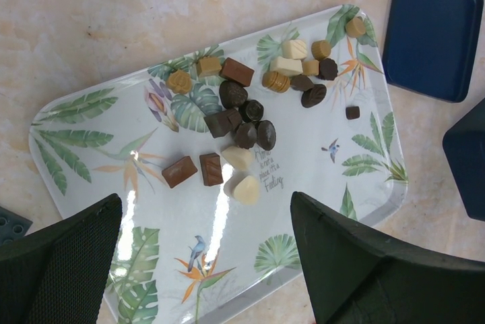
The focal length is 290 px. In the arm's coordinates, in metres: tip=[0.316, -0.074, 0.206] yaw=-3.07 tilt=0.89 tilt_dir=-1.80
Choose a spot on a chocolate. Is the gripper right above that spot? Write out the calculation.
Chocolate: pixel (176, 173)
Going straight down, the gripper lands at: (149, 175)
Gap right in the image ≈ 0.025 m
Gap up in the image ≈ 0.002 m
Image right, in the arm's axes = (cos(yaw), sin(yaw)) = (cos(-3.07), sin(-3.07)) = (-0.997, -0.072)
Image up, in the arm's axes = (-sin(yaw), cos(yaw)) = (0.072, -0.997)
Move = gap right × image right + gap up × image up = 0.025 × (-0.997, -0.072) + 0.002 × (0.072, -0.997) = (-0.025, -0.004) m
Target = tip + move = (0.316, -0.074) + (-0.025, -0.004) = (0.291, -0.078) m
Length of the move = √((-0.025)² + (-0.004)²) = 0.025 m
Lined up (within 0.02 m)? 0.025 ≥ 0.02, so no
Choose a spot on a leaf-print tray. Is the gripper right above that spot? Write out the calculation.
Leaf-print tray: pixel (206, 256)
Going straight down, the gripper lands at: (149, 175)
Gap right in the image ≈ 0.067 m
Gap up in the image ≈ -0.099 m
Image right, in the arm's axes = (cos(yaw), sin(yaw)) = (cos(-3.07), sin(-3.07)) = (-0.997, -0.072)
Image up, in the arm's axes = (-sin(yaw), cos(yaw)) = (0.072, -0.997)
Move = gap right × image right + gap up × image up = 0.067 × (-0.997, -0.072) + (-0.099) × (0.072, -0.997) = (-0.074, 0.094) m
Target = tip + move = (0.316, -0.074) + (-0.074, 0.094) = (0.242, 0.020) m
Length of the move = √((-0.074)² + 0.094²) = 0.120 m
Lined up (within 0.02 m)? 0.120 ≥ 0.02, so no
